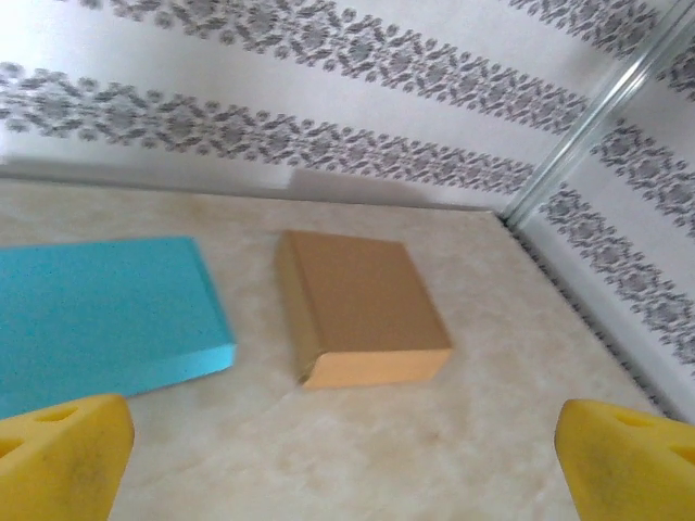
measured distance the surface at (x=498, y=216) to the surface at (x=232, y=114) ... 0.570 meters.
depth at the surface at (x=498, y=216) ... 0.846 meters.
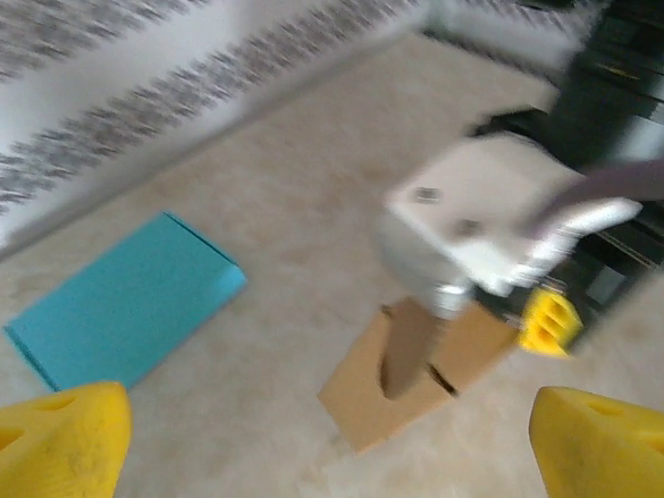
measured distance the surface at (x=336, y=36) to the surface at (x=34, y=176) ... 0.494 meters.
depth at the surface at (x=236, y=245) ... 0.517 meters.
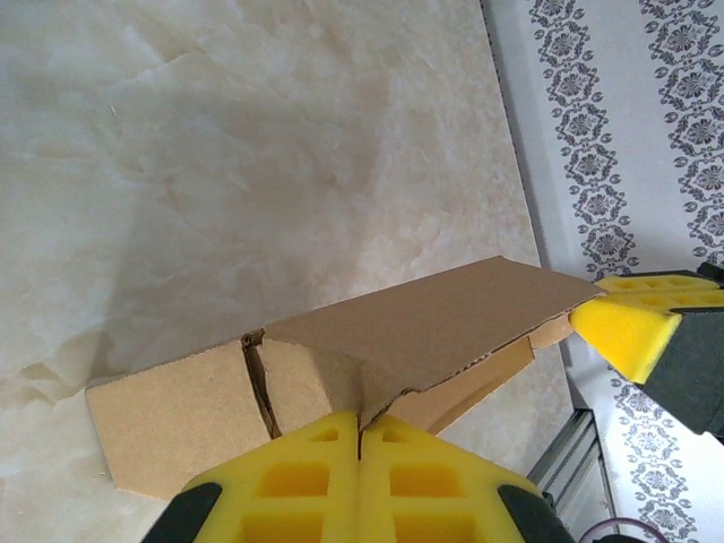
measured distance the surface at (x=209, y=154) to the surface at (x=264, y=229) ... 0.059 meters.
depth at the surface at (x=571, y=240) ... 0.676 meters.
